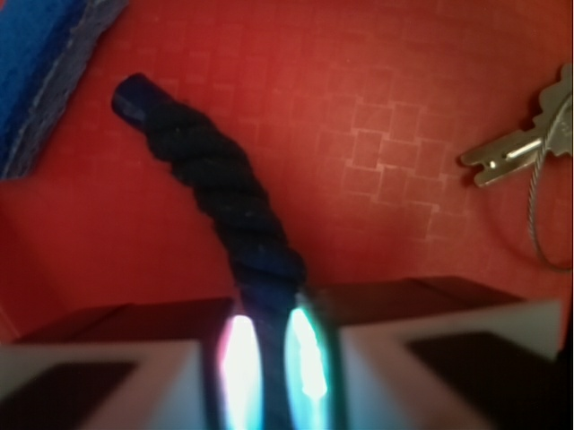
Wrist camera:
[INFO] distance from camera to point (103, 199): 8.6 cm
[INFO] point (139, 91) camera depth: 7.0 cm
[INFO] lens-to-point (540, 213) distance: 7.3 cm
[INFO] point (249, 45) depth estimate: 7.6 cm
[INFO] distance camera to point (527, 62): 6.9 cm
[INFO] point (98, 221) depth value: 8.7 cm
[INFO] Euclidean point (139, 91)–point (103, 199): 3.5 cm
